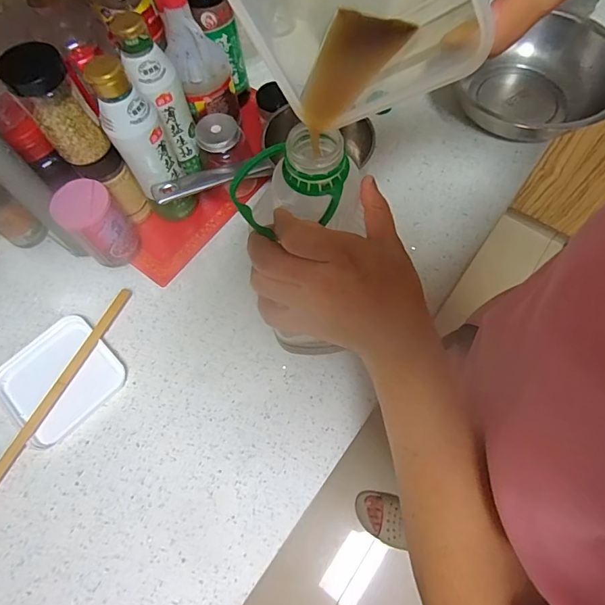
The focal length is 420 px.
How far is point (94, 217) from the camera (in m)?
0.503
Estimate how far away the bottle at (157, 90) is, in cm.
51.3
